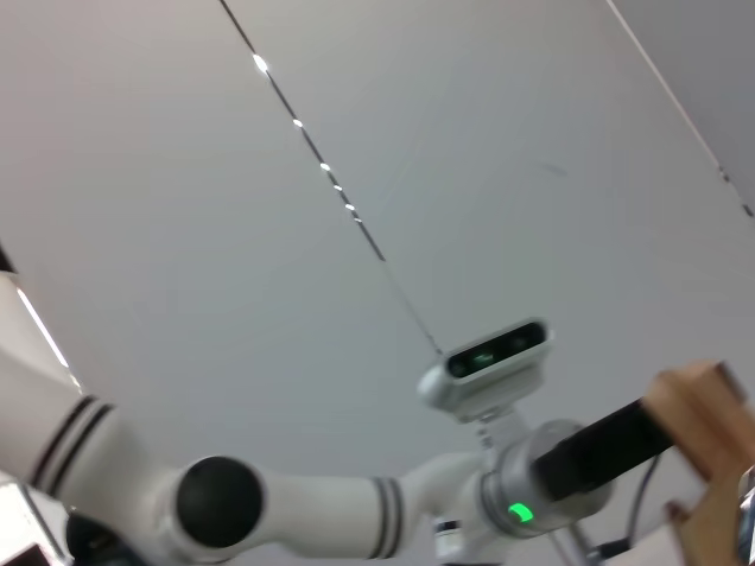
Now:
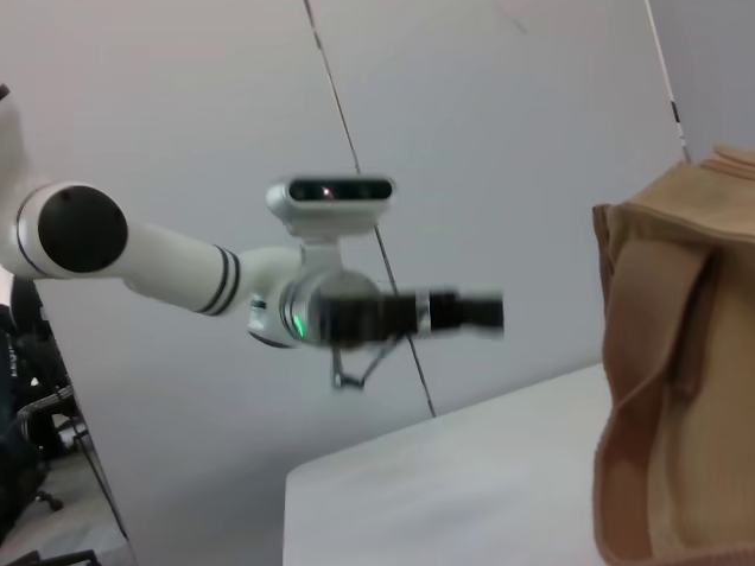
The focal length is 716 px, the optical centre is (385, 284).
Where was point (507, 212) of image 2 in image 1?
[586, 344]
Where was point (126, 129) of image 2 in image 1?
[205, 368]
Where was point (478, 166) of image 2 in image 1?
[544, 307]
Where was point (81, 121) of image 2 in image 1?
[164, 373]
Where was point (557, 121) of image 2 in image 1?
[611, 241]
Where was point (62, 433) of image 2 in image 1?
out of view
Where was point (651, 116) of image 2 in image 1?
[708, 209]
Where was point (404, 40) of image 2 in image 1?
[437, 211]
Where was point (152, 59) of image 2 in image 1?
[214, 299]
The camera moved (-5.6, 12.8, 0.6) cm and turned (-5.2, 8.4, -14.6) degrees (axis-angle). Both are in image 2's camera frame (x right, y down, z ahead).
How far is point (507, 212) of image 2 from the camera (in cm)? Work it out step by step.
Match in image 1: (586, 344)
Lens distortion: small
Corrected for the turn = (586, 344) rotated by (5.2, -8.4, 14.6) degrees = (464, 313)
Disparity in y = 313 - 212 = 101 px
Pixels from centre = 313 - 284 = 29 px
Depth = (focal length * move down - pixels from centre * move ahead) / disparity = (716 * 12.8 - 29 * 0.6) / 101 = (9164.8 - 17.4) / 101 = 9147.4 / 101 = 90.6 cm
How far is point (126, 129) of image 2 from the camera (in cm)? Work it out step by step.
Match in image 1: (205, 368)
Lens distortion: small
Corrected for the turn = (205, 368) rotated by (5.2, -8.4, 14.6) degrees = (82, 242)
Disparity in y = 242 - 129 = 113 px
Pixels from centre = 242 - 284 = -42 px
Depth = (focal length * move down - pixels from centre * move ahead) / disparity = (716 * 12.8 - (-42) * 0.6) / 113 = (9164.8 - (-25.2)) / 113 = 9190 / 113 = 81.3 cm
